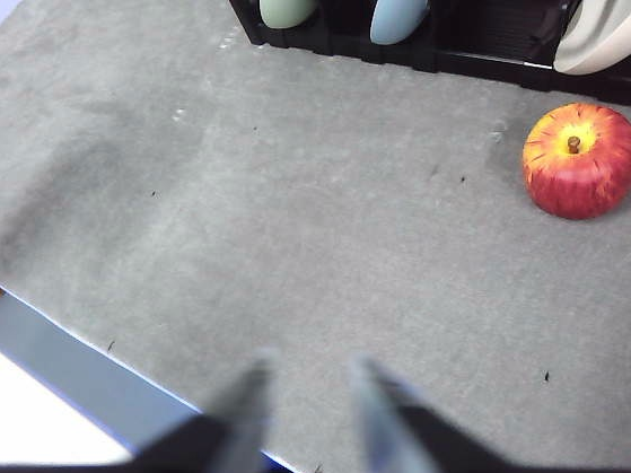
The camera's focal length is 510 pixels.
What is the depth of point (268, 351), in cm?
39.9
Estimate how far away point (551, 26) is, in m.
0.42
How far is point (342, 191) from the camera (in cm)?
44.4
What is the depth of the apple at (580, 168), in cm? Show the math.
Real span ≈ 7.5 cm
Opposite edges: (580, 103), (580, 218)
Apparent span = 218 − 103 = 115 px
Depth = focal length × real span ÷ apparent span = 510 × 7.5 ÷ 115 = 33.3 cm
